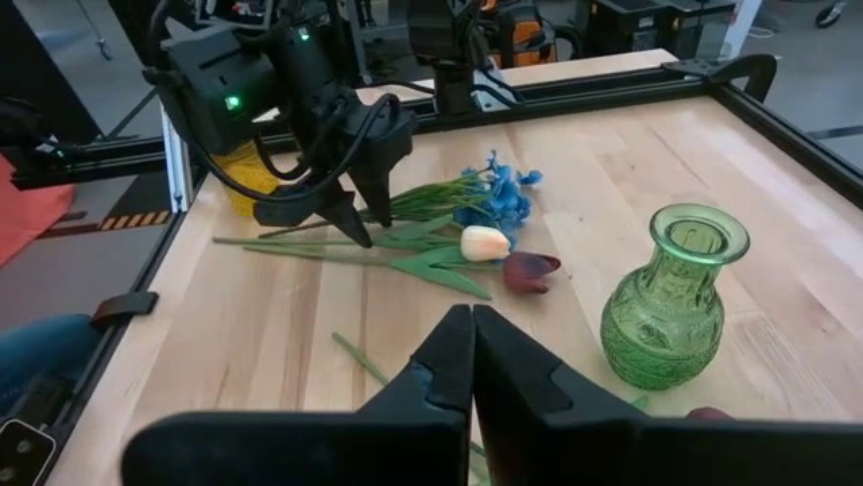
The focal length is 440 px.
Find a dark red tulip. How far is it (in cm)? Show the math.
Location: (529, 267)
Opposite edges: (503, 273), (549, 273)
Span in pixels = 549 - 503 = 46 px
Physical span ≈ 4.1 cm
Distance = focal length × physical span / span in pixels = 440 × 4.1 / 46 = 39.2 cm
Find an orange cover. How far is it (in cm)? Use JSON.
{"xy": [34, 208], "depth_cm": 202.3}
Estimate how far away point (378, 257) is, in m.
0.447
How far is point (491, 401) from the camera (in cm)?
8.5
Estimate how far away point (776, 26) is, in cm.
284.8
